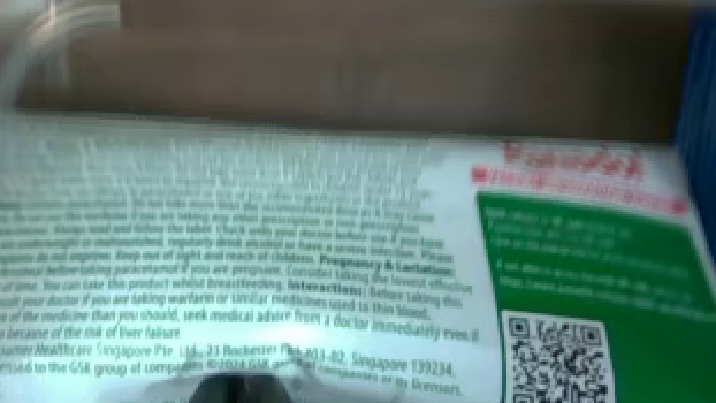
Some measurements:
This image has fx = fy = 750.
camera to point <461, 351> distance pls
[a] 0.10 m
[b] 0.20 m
a
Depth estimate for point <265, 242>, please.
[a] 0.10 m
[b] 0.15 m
a
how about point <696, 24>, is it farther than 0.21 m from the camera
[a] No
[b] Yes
a
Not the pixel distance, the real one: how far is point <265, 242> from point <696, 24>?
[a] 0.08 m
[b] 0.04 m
a
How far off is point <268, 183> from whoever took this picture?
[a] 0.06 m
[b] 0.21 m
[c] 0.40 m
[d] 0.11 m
d
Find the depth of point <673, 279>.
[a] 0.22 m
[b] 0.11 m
b
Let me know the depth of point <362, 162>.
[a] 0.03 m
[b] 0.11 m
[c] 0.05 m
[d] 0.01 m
b
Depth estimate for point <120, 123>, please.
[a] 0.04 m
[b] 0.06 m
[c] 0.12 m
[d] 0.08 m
c
